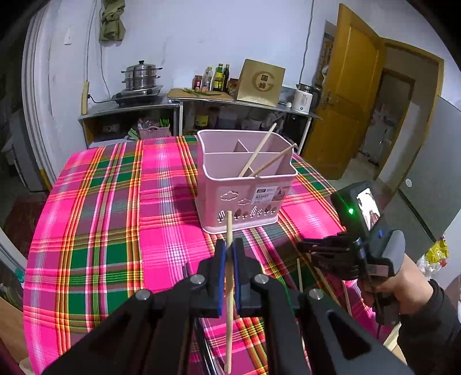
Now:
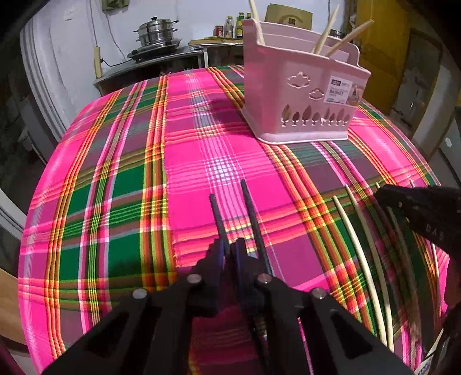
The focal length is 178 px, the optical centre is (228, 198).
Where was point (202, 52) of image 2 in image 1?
[178, 106]
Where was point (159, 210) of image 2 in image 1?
[138, 277]
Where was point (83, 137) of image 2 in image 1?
[73, 197]
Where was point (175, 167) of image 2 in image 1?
[146, 248]
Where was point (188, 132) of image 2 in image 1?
[155, 218]
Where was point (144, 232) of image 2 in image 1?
[130, 290]
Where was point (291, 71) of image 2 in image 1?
[223, 191]
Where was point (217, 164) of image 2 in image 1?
[173, 249]
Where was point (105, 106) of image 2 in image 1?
[90, 166]
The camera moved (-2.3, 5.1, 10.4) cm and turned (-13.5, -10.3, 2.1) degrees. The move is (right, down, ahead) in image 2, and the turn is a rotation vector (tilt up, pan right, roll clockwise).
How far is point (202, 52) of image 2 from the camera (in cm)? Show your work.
Same point in image 1: (178, 106)
Lens distortion: too large to triangulate
Estimated depth ≈ 76.2 cm
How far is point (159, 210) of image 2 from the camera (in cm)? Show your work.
Same point in image 1: (138, 277)
Lens distortion: too large to triangulate
Estimated depth ≈ 14.4 cm
